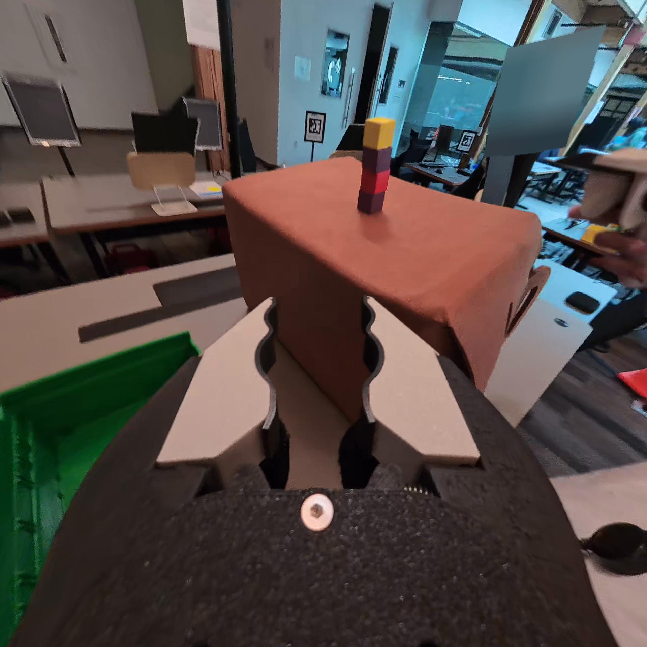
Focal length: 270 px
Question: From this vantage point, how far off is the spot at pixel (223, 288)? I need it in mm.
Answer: Maybe 665 mm.

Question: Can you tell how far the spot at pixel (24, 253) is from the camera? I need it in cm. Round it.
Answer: It's roughly 219 cm from the lens.

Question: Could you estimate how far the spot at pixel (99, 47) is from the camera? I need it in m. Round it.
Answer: Estimated at 4.66 m.

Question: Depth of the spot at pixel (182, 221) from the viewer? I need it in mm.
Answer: Approximately 1700 mm.

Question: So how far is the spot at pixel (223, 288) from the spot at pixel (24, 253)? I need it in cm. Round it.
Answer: Straight line: 270 cm.

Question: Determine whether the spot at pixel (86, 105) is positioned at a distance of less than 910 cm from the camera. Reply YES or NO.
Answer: YES

